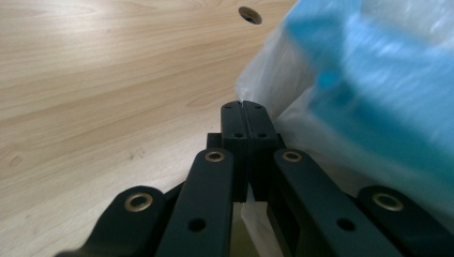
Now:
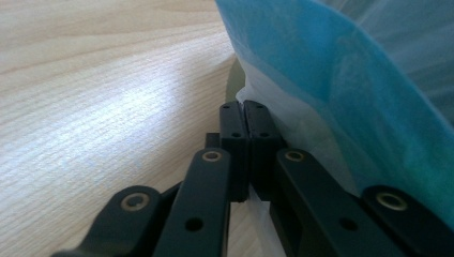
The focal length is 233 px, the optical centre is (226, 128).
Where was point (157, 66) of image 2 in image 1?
hidden
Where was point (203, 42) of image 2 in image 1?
hidden
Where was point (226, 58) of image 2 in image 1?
hidden
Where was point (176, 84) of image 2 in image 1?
hidden
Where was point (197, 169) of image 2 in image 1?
on the gripper
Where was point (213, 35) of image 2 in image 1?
hidden
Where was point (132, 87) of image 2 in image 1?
hidden
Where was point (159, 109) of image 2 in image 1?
hidden
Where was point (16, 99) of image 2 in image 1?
hidden
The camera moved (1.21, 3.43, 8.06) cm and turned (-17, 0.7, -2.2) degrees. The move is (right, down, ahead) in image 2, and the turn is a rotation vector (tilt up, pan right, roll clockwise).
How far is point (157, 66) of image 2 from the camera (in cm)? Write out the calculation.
Match in image 1: hidden, so can't triangulate
Estimated depth ≈ 14.7 cm
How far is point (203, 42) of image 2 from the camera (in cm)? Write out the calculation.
Match in image 1: hidden, so can't triangulate
Estimated depth ≈ 16.5 cm
